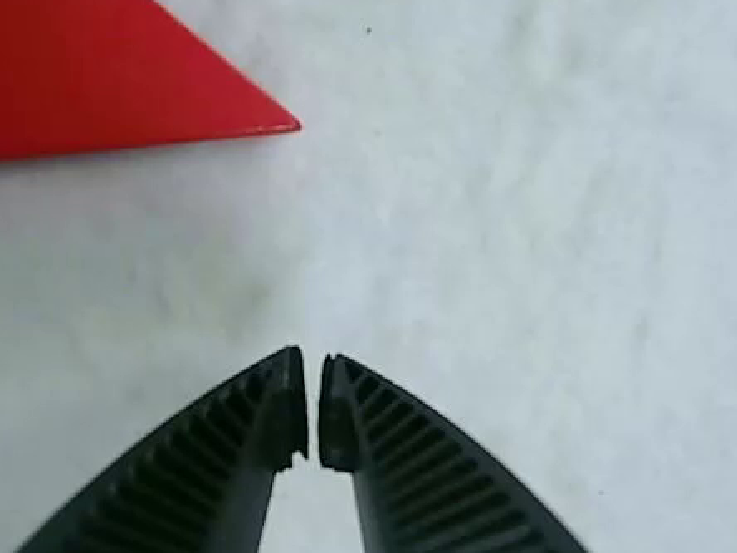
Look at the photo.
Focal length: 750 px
Prompt: Depth estimate for point 110,100, please. No need to be exact.
Response: 12 cm or so.

Prompt: Find the depth of point 631,68. No need to be exact.
Response: About 16 cm.

Prompt: Which one is closer to the lens, point 50,148 or point 473,195, in this image?
Response: Pretty sure it's point 50,148.

Prompt: which is deeper point 487,386 or point 520,510
Response: Point 487,386 is the more distant one.

Prompt: Guess how far point 128,238 is from the lens. No need to be exact.
Response: It's about 13 cm away.

